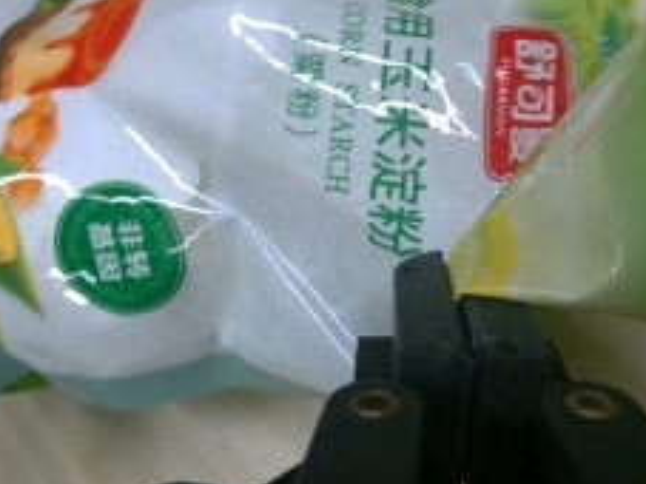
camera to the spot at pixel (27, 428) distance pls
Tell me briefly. It's 7.0 inches away.
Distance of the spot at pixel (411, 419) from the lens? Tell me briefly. The spot at pixel (411, 419) sits about 2.6 inches away.
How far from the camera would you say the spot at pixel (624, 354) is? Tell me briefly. 4.9 inches, roughly.
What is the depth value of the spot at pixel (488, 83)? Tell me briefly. 4.3 inches from the camera.
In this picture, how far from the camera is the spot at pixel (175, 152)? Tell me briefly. The spot at pixel (175, 152) sits about 4.6 inches away.
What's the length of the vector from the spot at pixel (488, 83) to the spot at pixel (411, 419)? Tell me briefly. About 2.6 inches, straight-line.
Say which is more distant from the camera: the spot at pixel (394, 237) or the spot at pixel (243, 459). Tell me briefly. The spot at pixel (243, 459), it's more distant.
